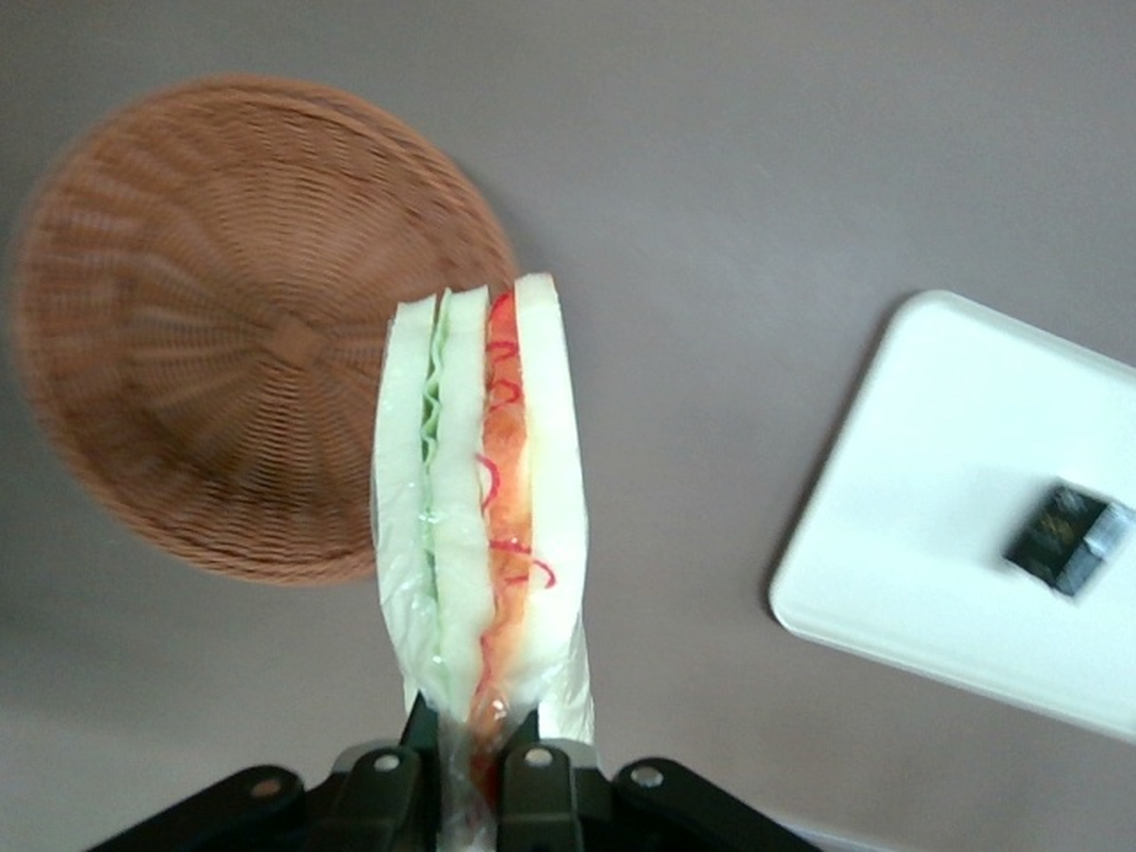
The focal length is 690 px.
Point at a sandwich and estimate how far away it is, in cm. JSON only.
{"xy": [483, 515], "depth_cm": 13.4}
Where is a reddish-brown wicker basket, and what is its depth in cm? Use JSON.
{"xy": [215, 339], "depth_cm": 43.3}
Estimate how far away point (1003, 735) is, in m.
0.562
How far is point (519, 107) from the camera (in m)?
0.425
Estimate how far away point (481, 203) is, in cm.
38.5
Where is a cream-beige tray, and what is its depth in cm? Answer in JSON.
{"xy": [959, 535], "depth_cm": 51.4}
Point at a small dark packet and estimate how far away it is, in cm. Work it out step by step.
Location: (1065, 535)
Opposite edges: (1037, 577), (1100, 497)
Apparent size = √((1100 − 1037)² + (577 − 497)²) = 102 px
Physical size ≈ 7.0 cm
Depth = focal length × physical size ÷ apparent size = 690 × 7.0 ÷ 102 = 47.4 cm
